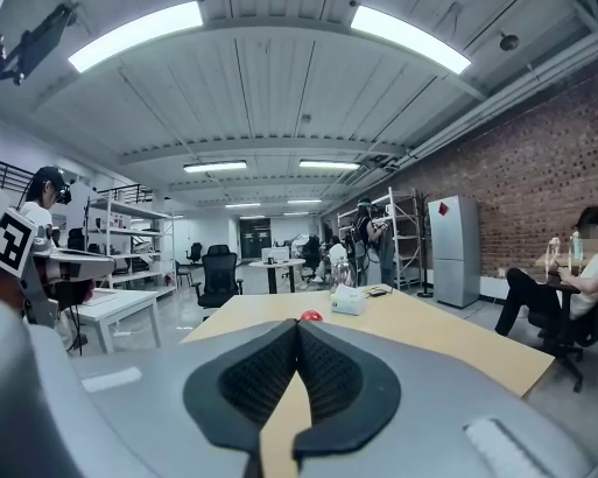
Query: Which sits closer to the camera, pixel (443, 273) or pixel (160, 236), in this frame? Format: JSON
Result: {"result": "pixel (443, 273)"}
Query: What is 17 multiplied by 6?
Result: 102
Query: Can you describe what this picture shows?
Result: A gripper with dark fingers points at a light wooden table holding a small red object and a few other items, in a large room with shelves, office chairs, people and a brick wall.
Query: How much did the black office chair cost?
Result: I can't tell that from the photo.
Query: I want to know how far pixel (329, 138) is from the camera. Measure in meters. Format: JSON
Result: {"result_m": 2.82}
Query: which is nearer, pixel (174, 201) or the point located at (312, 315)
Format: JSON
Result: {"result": "point located at (312, 315)"}
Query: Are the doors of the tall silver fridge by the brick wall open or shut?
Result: They're shut.
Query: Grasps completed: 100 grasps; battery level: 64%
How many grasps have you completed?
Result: 100 grasps
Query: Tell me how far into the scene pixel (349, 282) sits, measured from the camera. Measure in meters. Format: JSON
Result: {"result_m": 0.84}
